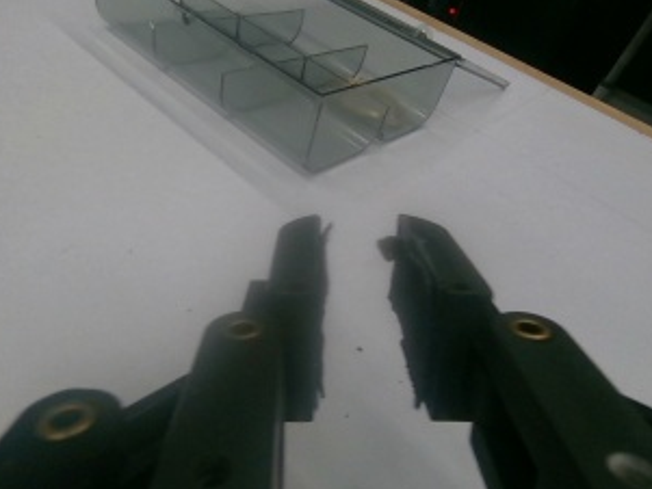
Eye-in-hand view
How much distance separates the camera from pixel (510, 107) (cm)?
about 35.4 centimeters
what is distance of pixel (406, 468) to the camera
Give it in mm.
about 136 millimeters
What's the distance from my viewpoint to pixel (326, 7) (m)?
about 0.315 meters
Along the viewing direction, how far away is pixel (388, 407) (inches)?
about 5.9 inches
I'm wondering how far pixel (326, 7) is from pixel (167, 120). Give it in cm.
about 14.9 centimeters
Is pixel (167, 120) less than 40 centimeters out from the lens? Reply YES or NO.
YES
